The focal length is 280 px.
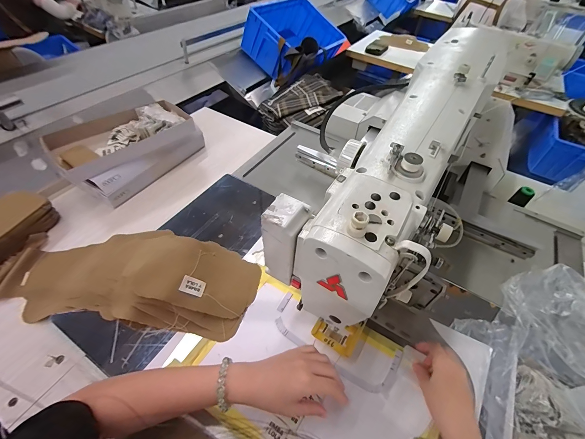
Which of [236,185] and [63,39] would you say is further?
[63,39]

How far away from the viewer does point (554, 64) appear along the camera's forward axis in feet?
4.56

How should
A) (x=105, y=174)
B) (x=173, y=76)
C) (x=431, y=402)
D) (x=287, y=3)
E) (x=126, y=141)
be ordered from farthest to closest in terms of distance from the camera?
(x=287, y=3) → (x=173, y=76) → (x=126, y=141) → (x=105, y=174) → (x=431, y=402)

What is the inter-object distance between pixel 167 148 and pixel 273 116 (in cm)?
43.8

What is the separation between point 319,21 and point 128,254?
1.77 meters

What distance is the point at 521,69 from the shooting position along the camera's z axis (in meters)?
1.46

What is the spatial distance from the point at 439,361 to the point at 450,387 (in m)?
0.03

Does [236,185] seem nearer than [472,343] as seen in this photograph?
No

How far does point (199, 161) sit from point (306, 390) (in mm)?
635

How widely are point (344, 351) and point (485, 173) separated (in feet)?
1.89

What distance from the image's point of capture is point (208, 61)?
1389 mm

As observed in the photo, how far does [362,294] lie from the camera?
0.978ft

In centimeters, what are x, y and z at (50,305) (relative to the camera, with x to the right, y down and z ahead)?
(-41.9, 14.8, 48.4)

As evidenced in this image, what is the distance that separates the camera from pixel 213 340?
457 millimetres

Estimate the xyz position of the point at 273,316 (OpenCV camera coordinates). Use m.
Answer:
(-0.032, 0.168, 0.487)

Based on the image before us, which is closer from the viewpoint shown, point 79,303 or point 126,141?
point 79,303

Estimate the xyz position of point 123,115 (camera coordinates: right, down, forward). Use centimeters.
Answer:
(-44.1, -27.1, 73.0)

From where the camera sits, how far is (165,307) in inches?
17.97

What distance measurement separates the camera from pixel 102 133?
713mm

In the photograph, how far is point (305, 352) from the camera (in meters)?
0.39

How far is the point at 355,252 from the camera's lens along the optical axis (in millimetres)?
273

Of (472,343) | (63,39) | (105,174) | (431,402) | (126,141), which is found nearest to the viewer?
(431,402)

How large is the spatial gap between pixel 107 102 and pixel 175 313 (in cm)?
96.7
